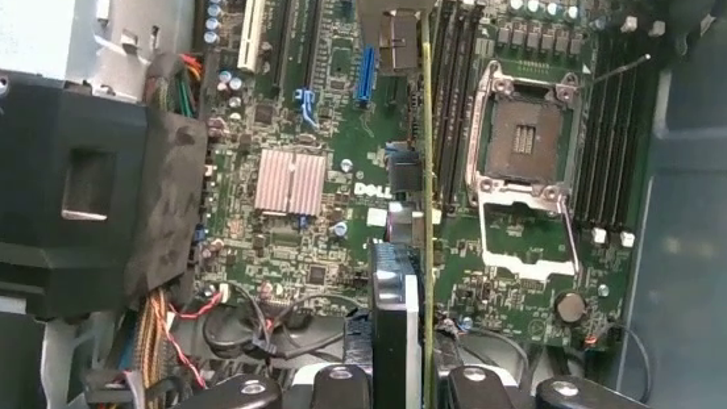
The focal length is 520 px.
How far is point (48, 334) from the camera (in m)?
0.226
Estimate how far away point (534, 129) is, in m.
0.367
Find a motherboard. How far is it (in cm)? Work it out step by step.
Pixel: (541, 107)
Edges: (216, 82), (645, 139)
Size in the image = sqrt((645 - 216)^2 + (139 - 82)^2) = 433 px
True size ≈ 30.4 cm
Distance = focal length * true size / size in the image = 520 * 30.4 / 433 = 36.5 cm
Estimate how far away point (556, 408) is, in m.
0.094
